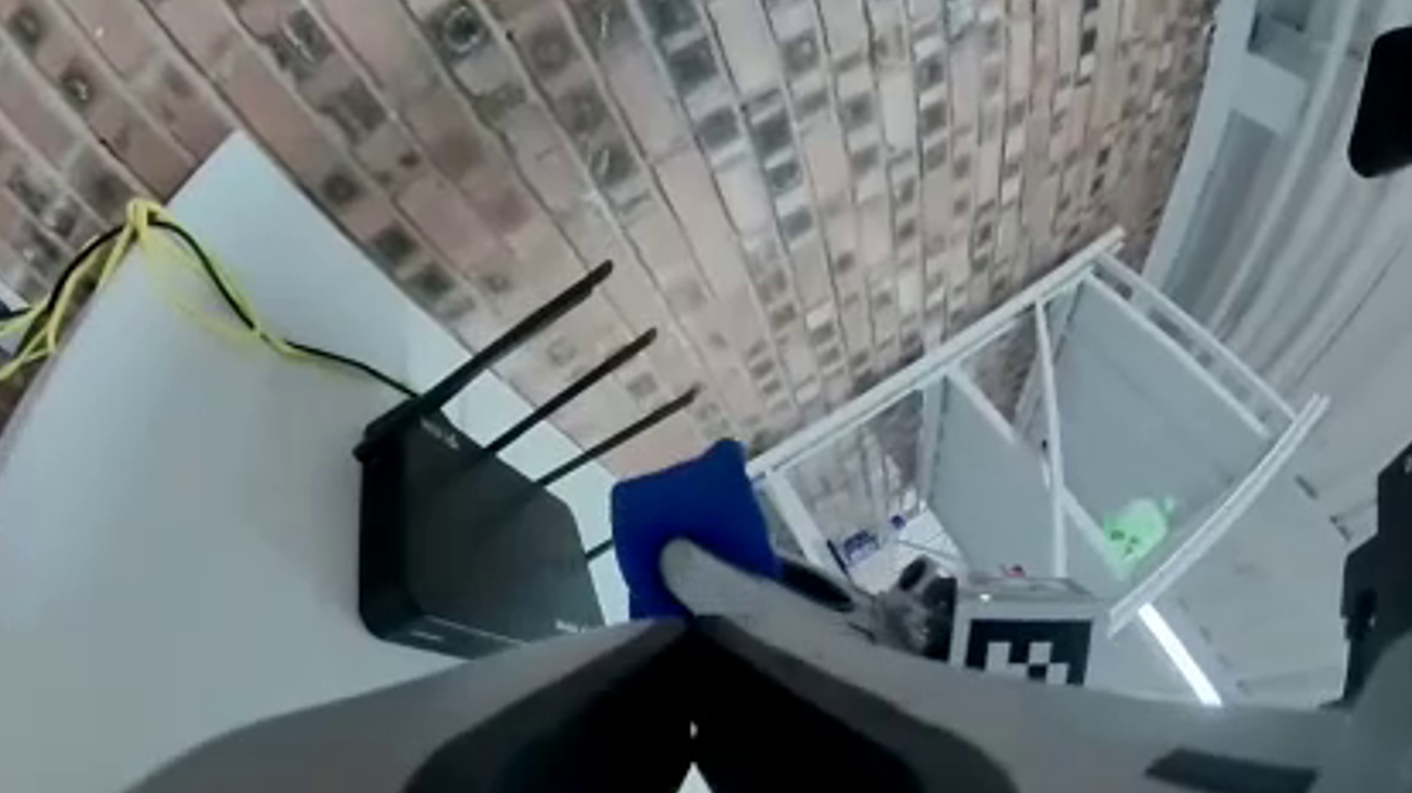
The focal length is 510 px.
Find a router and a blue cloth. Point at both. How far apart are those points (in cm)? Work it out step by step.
Router: at (470, 552), depth ≈ 33.4 cm
Blue cloth: at (706, 500), depth ≈ 23.5 cm
Gap in the image plane ≈ 17.8 cm
Depth gap = 33.4 − 23.5 = 9.9 cm
Total distance = √(gap in the image plane² + depth gap²) = √(17.8² + 9.9²) = 20.4 cm
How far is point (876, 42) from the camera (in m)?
0.552
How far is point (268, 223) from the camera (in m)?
0.349
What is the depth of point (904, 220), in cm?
78.1
